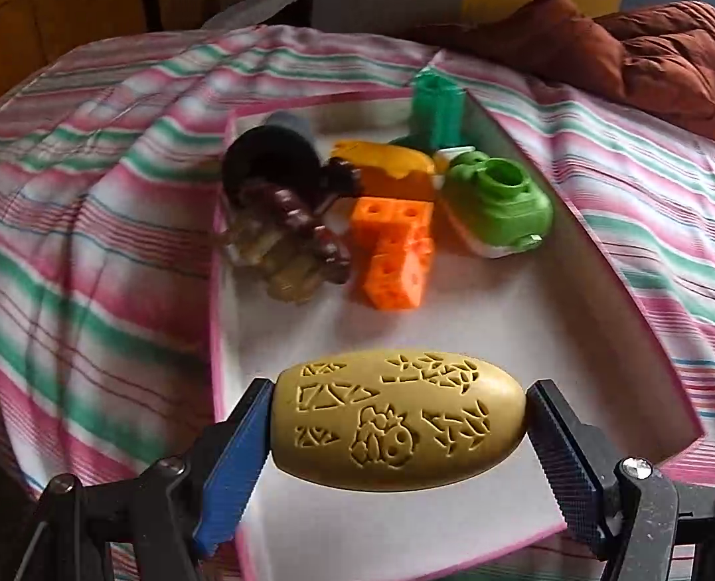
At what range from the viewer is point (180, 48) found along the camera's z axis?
45.0 centimetres

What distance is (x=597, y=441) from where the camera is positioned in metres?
0.076

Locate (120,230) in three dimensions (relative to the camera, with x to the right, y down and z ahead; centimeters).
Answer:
(-15.8, -3.8, 23.6)

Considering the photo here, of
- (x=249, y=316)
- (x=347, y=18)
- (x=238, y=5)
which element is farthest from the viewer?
(x=347, y=18)

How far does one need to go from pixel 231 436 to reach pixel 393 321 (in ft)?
0.378

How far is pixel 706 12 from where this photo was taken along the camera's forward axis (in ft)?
1.279

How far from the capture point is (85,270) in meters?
0.206

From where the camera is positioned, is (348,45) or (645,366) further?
(348,45)

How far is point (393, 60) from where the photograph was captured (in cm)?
38.8

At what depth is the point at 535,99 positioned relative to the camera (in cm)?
36.7

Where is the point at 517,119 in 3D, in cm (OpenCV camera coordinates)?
(14.1, -15.4, 32.2)

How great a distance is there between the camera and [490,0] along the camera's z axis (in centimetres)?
73.0

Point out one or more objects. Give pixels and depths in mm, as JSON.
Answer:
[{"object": "striped bedspread", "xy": [704, 222], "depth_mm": 257}, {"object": "green toy car", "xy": [498, 202], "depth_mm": 191}]

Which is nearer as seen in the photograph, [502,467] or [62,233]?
[502,467]

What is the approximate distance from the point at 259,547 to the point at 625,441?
6.36 inches

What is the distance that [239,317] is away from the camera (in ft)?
0.632

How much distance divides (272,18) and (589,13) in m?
0.725

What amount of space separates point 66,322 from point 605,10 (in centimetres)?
108.6
